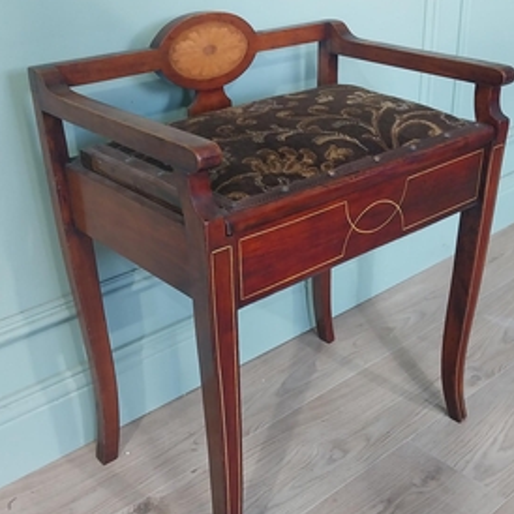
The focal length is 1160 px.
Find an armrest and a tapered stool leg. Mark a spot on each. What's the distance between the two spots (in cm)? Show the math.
Armrest: pixel (126, 126), depth ≈ 127.4 cm
Tapered stool leg: pixel (81, 287), depth ≈ 150.4 cm
Gap across the image ≈ 19.8 cm
Depth gap = 150.4 - 127.4 = 23.0 cm
Straight-line distance = sqrt(gap across the image^2 + depth gap^2) = sqrt(19.8^2 + 23.0^2) = 30.3 cm
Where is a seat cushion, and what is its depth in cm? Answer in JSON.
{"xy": [308, 137], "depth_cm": 140.6}
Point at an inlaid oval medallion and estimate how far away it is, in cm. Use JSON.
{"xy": [209, 49], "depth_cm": 153.0}
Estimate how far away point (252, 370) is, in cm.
186.9
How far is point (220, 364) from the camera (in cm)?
130.8
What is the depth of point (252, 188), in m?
1.296
